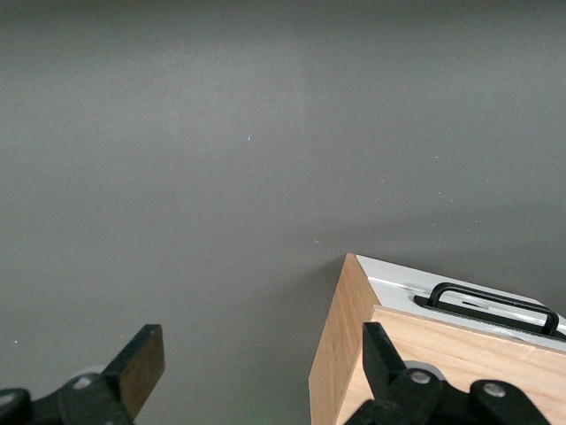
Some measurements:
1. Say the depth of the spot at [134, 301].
About 61.1cm.
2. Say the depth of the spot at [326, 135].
About 54.8cm.
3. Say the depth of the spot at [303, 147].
About 55.3cm.
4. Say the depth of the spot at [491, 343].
About 37.8cm.
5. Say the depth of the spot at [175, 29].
About 52.2cm.
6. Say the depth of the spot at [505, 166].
About 55.2cm.
